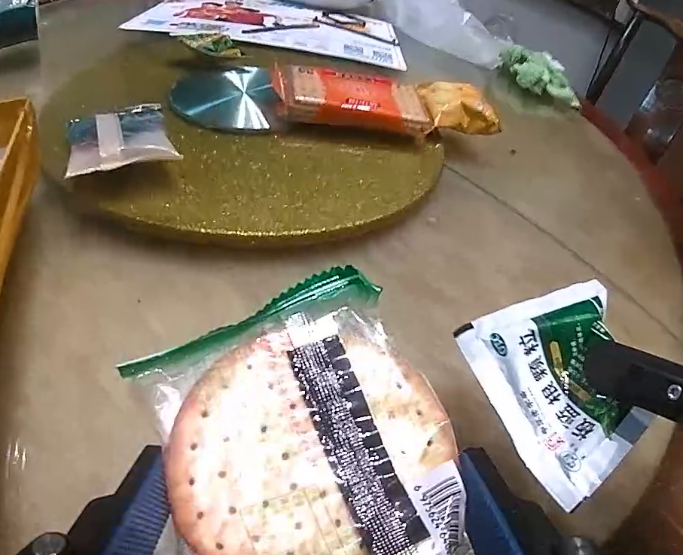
[request] Along the viewing direction, how far away is the surface at column 116, row 175? [cm]
[reply] It's 25 cm away.
[request] camera to the surface at column 33, row 195 distance pls
[cm]
[reply] I'd estimate 26 cm.
[request] Compare the depth of the surface at column 89, row 436 and the surface at column 526, row 199. Which is farther?
[reply] The surface at column 526, row 199.
[request] is the surface at column 367, row 550 closer than 3.7 cm to the camera
Return a boolean.
[reply] False
[request] Compare the surface at column 639, row 196 with the surface at column 440, row 413: which one is closer to the camera?
[reply] the surface at column 440, row 413
[request] What is the Euclidean distance between the surface at column 440, row 413 and the surface at column 367, row 550? [cm]
[reply] Roughly 4 cm.
[request] Checking: how far is the surface at column 116, row 175 from the surface at column 89, row 436? [cm]
[reply] Looks like 16 cm.
